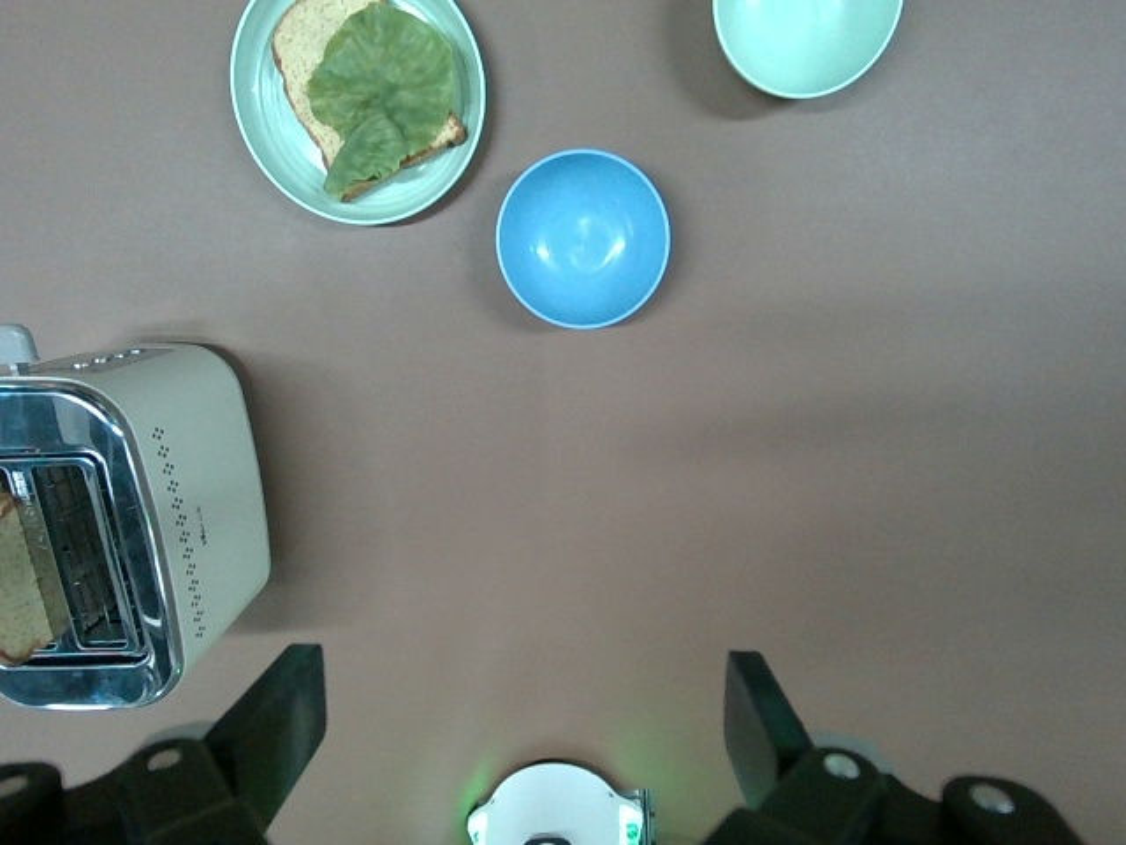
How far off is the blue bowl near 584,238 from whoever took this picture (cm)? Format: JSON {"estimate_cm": 57.6}
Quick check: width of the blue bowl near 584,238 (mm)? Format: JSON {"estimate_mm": 135}
